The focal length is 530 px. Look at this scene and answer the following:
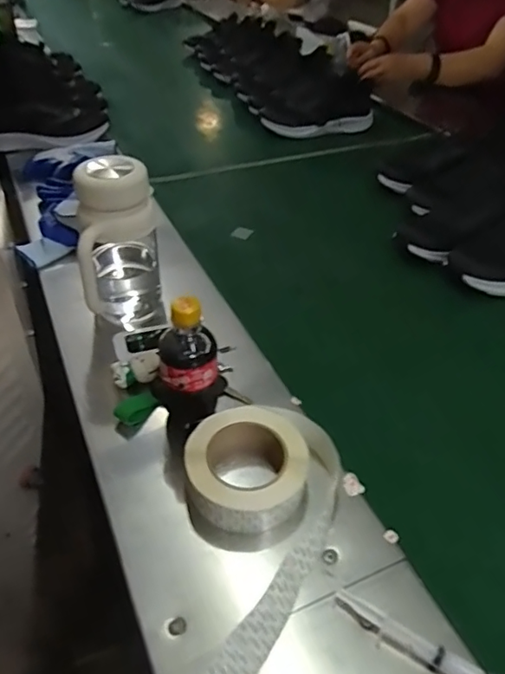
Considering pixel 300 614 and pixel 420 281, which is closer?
pixel 300 614

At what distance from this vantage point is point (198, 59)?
1.68 metres

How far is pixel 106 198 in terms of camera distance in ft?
2.04

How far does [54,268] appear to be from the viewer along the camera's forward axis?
2.783ft

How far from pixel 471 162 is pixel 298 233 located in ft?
1.15

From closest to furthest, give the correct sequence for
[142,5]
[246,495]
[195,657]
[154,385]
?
1. [195,657]
2. [246,495]
3. [154,385]
4. [142,5]

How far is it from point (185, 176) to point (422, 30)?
1026 millimetres

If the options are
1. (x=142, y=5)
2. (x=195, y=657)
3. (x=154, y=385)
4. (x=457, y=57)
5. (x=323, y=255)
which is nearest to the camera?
(x=195, y=657)

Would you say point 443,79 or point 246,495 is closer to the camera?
point 246,495

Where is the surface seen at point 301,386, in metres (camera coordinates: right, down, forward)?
(0.080, 0.082, 0.889)

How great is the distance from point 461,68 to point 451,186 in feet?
1.81

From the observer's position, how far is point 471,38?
4.949 ft

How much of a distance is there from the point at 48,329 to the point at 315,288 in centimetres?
45.7

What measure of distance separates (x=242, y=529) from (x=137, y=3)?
2.58m

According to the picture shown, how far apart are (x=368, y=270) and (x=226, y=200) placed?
313mm

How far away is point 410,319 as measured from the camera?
88.3 centimetres

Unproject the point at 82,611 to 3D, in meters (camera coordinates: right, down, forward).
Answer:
(-0.309, 0.498, 0.979)

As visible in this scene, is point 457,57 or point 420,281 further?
point 457,57

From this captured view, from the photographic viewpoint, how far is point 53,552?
957mm

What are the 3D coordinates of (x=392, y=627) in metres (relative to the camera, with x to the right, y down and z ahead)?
(0.113, 0.234, 0.441)

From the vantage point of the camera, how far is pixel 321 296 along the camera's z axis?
0.91 metres

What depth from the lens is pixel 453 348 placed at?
859 mm

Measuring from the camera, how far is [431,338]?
2.859 feet
